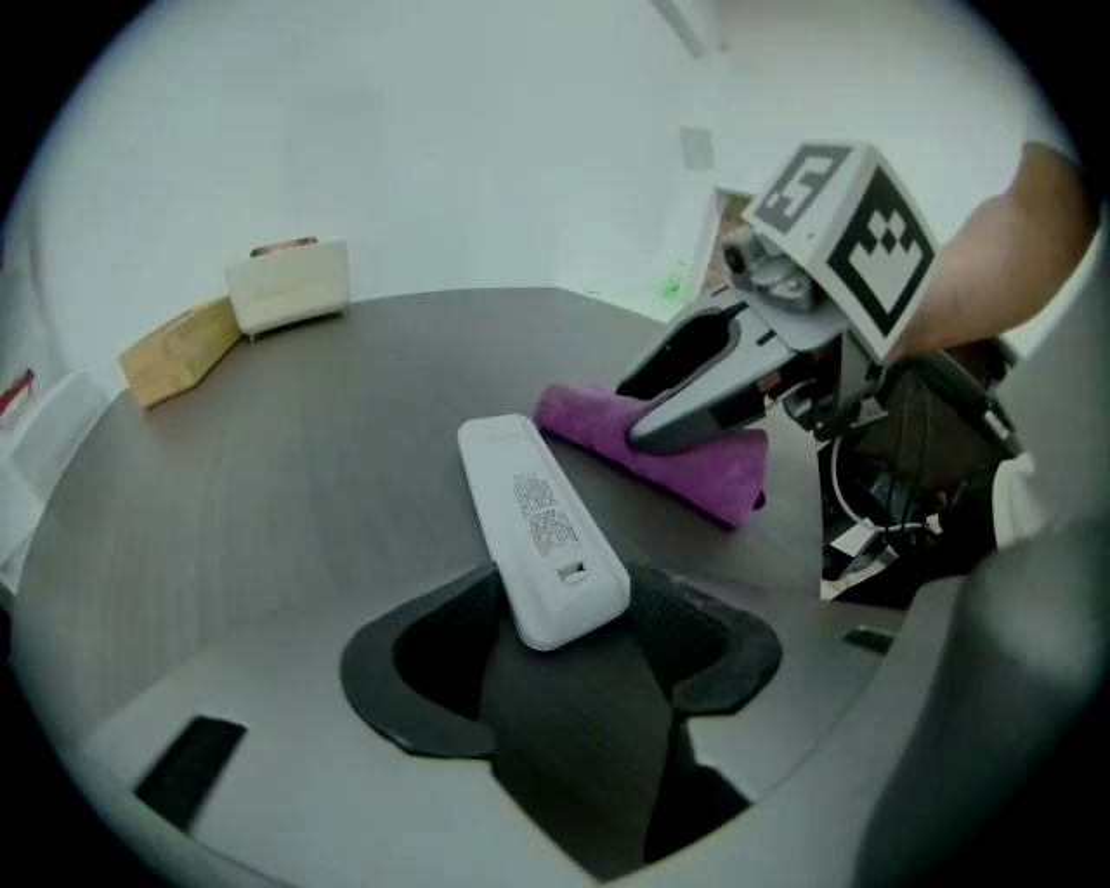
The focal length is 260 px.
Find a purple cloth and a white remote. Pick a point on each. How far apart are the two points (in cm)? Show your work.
Purple cloth: at (722, 472), depth ≈ 13.7 cm
White remote: at (564, 578), depth ≈ 8.9 cm
Gap in the image plane ≈ 9.8 cm
Depth gap = 13.7 - 8.9 = 4.8 cm
Distance = sqrt(gap in the image plane^2 + depth gap^2) = sqrt(9.8^2 + 4.8^2) = 10.9 cm
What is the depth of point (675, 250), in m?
1.145
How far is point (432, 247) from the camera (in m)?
0.496
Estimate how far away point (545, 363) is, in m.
0.294
